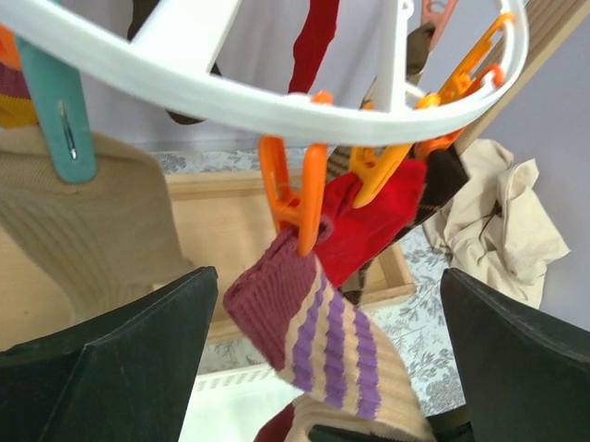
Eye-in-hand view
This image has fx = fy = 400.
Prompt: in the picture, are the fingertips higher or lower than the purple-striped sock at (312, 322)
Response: higher

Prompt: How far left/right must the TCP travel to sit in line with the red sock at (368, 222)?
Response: 23 millimeters right

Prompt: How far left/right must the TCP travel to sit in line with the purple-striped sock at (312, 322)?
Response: 11 millimeters left

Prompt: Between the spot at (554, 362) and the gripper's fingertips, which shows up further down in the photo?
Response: the spot at (554, 362)

